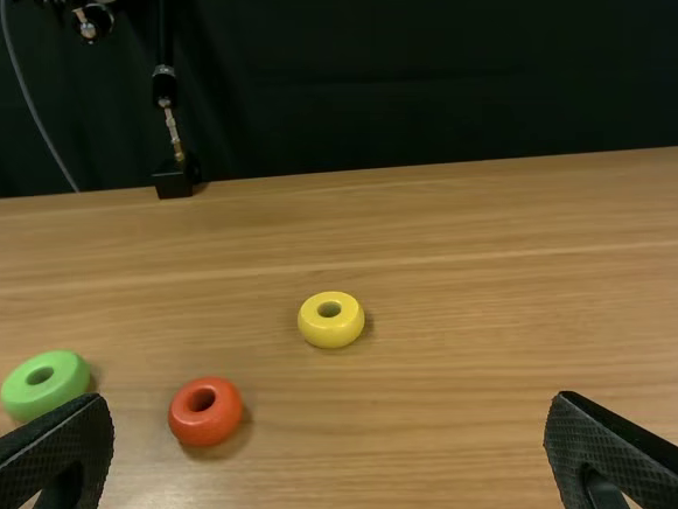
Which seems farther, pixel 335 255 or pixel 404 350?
pixel 335 255

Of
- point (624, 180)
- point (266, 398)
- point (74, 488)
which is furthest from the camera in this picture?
point (624, 180)

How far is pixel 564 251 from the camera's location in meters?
0.41

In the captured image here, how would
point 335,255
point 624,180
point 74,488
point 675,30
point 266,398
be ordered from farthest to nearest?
1. point 675,30
2. point 624,180
3. point 335,255
4. point 266,398
5. point 74,488

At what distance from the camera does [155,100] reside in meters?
0.57

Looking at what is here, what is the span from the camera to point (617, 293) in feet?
1.16

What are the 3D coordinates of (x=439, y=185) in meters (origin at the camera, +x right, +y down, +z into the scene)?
(0.121, -0.084, 0.550)

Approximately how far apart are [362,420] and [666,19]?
0.67 metres

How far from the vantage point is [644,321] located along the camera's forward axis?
1.070 ft

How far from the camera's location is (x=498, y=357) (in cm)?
30.8

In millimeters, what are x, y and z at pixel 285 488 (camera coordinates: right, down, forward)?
(-29, 126, 240)

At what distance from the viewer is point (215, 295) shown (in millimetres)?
394

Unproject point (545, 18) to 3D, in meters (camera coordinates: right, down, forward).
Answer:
(0.273, -0.313, 0.601)

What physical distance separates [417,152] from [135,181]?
455mm

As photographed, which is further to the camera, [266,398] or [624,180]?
[624,180]

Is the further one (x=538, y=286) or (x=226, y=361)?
(x=538, y=286)

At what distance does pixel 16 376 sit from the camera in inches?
11.78

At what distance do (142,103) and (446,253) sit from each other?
512 millimetres

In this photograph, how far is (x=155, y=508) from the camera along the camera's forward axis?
0.23 meters

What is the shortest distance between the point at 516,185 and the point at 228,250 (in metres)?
0.34

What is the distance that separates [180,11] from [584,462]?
69.6 centimetres

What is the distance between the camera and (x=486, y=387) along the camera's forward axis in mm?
288

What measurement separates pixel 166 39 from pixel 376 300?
46.0cm
